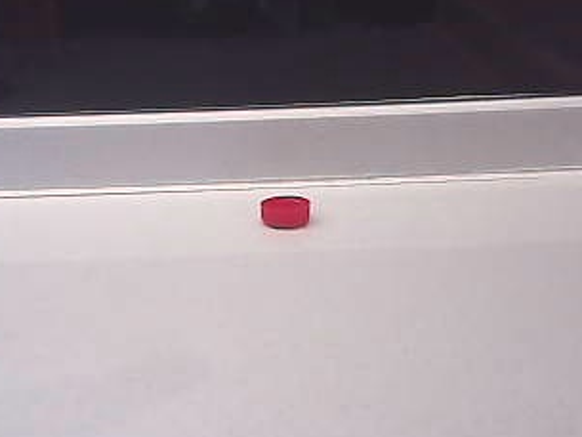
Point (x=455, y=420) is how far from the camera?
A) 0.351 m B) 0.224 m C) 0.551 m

A) 0.351 m

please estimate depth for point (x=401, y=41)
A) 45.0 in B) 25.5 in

B) 25.5 in

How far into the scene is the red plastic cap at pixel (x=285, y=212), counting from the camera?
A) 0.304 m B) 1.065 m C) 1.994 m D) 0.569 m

D) 0.569 m

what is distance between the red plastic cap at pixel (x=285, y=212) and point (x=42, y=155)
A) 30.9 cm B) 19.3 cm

B) 19.3 cm

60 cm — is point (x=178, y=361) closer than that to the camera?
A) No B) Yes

B) Yes

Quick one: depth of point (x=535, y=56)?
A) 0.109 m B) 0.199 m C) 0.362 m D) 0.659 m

D) 0.659 m

